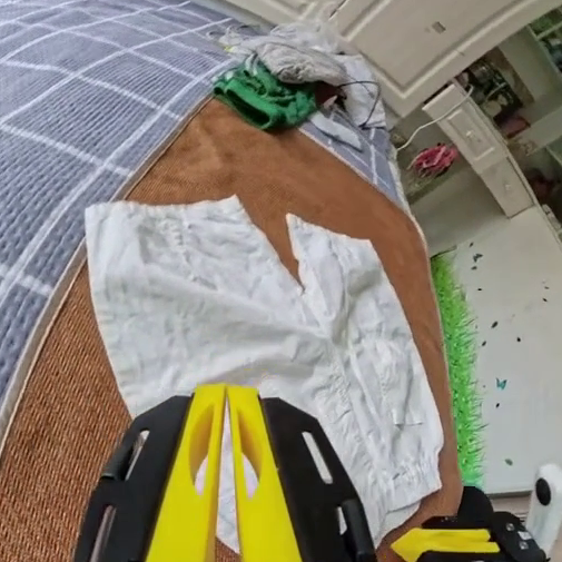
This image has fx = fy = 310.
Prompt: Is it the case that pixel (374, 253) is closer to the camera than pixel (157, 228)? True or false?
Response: false

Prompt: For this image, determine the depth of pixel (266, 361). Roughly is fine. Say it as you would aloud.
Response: thirty-six centimetres

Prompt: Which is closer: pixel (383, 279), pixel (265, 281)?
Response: pixel (265, 281)

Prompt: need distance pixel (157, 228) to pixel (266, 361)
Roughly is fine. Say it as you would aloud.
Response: twenty-two centimetres

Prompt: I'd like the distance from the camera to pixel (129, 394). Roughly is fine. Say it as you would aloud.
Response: twenty-six centimetres

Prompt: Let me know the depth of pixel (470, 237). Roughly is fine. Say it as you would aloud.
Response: two hundred nineteen centimetres

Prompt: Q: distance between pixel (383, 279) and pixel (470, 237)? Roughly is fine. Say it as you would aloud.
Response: one hundred ninety-seven centimetres

